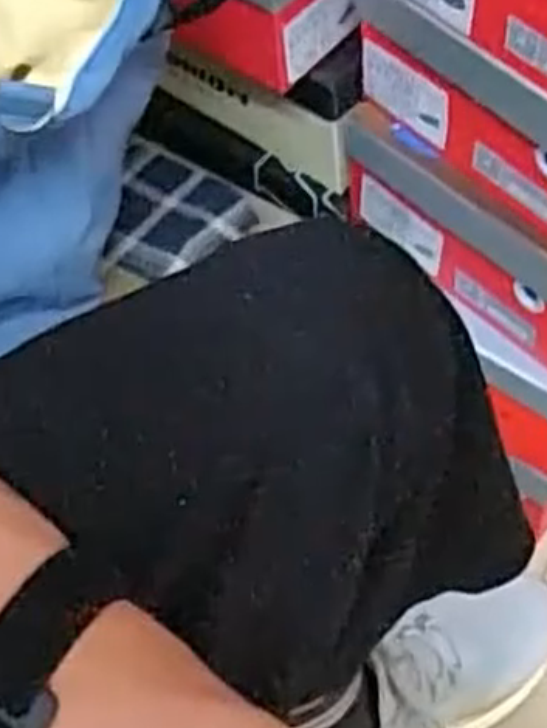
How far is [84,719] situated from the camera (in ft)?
1.015

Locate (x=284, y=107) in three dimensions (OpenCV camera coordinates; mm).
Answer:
(7, -192, 813)

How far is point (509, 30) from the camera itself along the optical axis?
0.590m

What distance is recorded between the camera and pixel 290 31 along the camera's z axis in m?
0.709

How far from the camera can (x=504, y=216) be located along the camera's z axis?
2.291ft

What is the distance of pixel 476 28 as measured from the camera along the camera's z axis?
617mm

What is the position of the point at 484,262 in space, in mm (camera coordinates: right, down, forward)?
(144, -68, 741)

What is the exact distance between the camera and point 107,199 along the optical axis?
677mm

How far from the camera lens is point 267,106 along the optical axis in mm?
827

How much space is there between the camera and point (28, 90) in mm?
521

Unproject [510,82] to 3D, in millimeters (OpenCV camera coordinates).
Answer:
(139, -165, 622)

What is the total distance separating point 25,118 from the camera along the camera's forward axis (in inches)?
20.89
